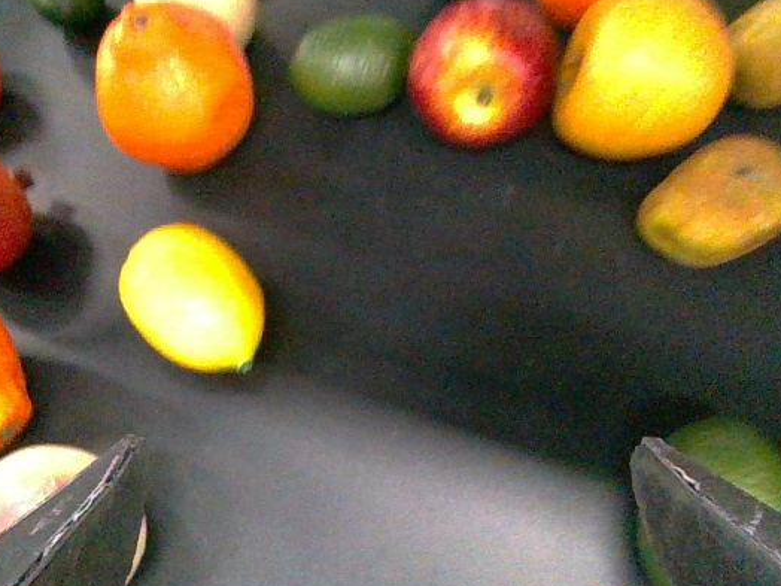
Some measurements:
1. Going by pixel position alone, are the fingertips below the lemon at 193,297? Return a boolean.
true
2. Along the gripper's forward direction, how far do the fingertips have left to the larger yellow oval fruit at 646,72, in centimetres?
23.2 cm
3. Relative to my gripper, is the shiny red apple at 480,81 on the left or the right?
right
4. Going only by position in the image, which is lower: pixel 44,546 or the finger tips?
pixel 44,546
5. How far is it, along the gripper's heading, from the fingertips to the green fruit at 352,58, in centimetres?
30.9 cm
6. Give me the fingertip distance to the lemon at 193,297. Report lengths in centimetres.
20.4 cm
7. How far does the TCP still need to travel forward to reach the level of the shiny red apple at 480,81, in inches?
10.2 in
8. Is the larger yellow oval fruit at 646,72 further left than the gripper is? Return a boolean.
false
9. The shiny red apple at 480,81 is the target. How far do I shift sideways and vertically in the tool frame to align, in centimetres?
right 6.7 cm, then up 2.5 cm
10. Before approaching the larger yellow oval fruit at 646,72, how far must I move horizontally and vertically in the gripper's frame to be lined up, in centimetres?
right 14.0 cm, then up 3.4 cm
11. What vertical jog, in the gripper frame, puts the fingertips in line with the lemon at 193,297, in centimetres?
down 6.1 cm
